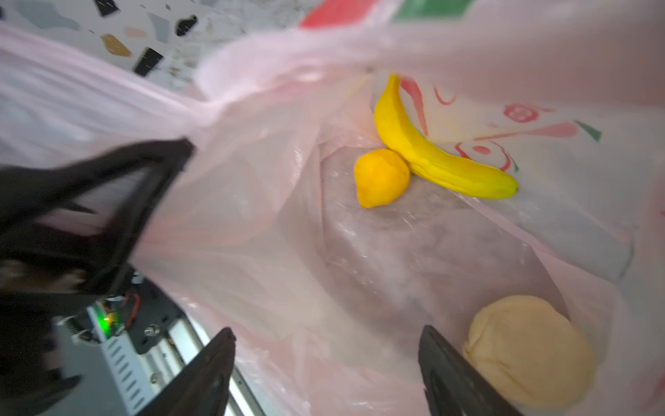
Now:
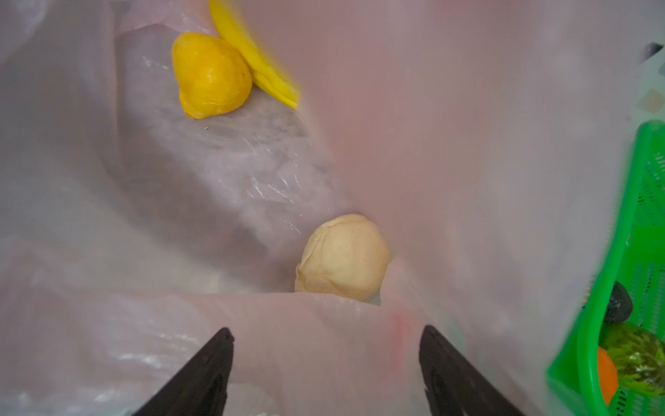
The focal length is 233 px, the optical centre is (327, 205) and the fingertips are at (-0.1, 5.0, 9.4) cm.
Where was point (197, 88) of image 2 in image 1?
[371, 192]
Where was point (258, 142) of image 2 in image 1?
[416, 220]
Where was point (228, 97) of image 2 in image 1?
[393, 194]
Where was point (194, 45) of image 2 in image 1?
[369, 164]
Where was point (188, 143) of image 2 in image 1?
[364, 227]
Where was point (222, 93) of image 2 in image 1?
[390, 192]
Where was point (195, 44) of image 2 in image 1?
[370, 163]
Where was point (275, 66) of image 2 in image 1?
[429, 157]
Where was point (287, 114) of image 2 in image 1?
[443, 191]
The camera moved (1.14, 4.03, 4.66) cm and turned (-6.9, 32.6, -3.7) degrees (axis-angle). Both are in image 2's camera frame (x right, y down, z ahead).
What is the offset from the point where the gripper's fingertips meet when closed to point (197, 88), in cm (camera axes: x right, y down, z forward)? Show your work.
Same point in image 1: (371, 192)
Lens distortion: small, but non-square pixels can throw off triangulation
Depth by eye ~ 17.4 cm
Right of the camera ~ -9.7 cm
Down from the camera ~ -8.2 cm
From the fingertips = (right, down, depth) - fingertips = (-9.7, -8.2, 17.4) - (-0.1, 5.0, 9.4) = (-9.6, -13.2, 8.0) cm
If I closed now, would that point be between the fingertips? no
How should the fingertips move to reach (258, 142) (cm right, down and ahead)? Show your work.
Same point in image 1: (416, 220)
Lens distortion: small, but non-square pixels can throw off triangulation
Depth by eye ~ 22.0 cm
Right of the camera ~ -6.5 cm
Down from the camera ~ -5.6 cm
From the fingertips = (right, down, depth) - fingertips = (-6.5, -5.6, 22.0) - (-0.1, 5.0, 9.4) = (-6.4, -10.6, 12.6) cm
If I closed now, would that point be between the fingertips? no
